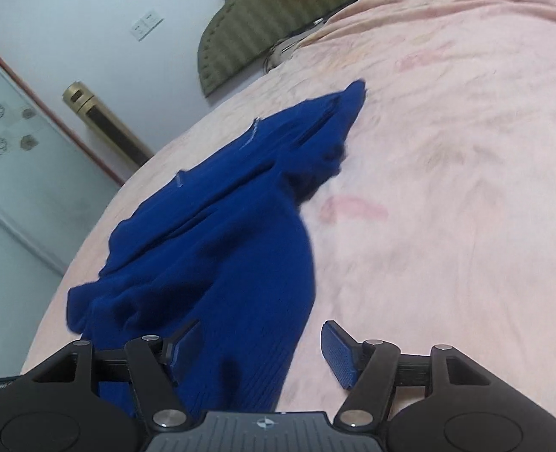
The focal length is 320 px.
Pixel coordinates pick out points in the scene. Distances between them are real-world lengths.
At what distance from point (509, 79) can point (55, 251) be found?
149.4 centimetres

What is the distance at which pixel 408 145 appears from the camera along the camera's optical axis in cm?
22.3

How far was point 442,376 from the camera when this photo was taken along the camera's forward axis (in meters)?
0.071

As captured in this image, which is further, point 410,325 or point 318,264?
point 318,264

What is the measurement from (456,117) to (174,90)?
162.4 centimetres

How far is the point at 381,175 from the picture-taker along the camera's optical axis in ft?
0.727

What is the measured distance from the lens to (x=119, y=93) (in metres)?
1.492

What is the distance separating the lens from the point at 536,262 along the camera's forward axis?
0.359 feet

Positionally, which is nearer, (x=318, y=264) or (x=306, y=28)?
(x=318, y=264)

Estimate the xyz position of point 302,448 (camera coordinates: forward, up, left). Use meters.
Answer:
(0.047, -0.039, -0.005)

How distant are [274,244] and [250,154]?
202 mm

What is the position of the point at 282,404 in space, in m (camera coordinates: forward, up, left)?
(0.140, -0.088, -0.003)

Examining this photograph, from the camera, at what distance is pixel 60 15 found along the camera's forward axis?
115.2cm

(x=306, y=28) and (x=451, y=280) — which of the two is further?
(x=306, y=28)

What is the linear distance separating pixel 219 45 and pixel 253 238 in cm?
151.1

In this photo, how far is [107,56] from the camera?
1362 millimetres

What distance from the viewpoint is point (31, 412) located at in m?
0.043

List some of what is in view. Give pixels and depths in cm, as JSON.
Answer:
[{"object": "gold column", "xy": [106, 123], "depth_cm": 134.6}, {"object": "sweater", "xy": [217, 243], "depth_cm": 24.5}]
